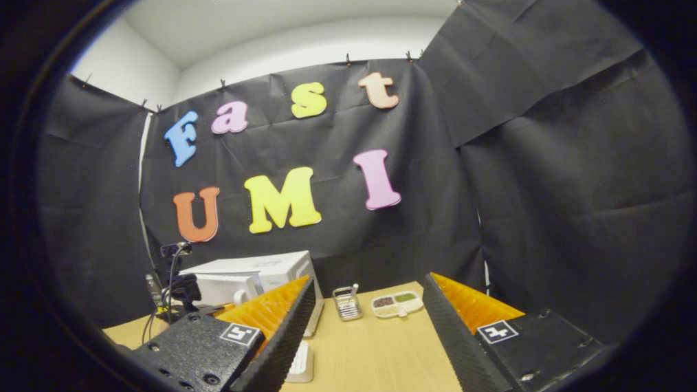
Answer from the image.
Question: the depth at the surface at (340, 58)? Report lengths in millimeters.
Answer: Close to 1189 millimeters.

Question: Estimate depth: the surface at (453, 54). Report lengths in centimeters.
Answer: The depth is 77.3 centimeters.

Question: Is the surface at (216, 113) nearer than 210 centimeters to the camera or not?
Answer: yes

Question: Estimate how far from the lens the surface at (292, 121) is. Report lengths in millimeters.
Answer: Estimated at 1063 millimeters.

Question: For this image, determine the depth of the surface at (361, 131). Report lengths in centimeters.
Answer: Maybe 105.3 centimeters.

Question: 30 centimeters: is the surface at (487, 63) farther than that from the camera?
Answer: yes

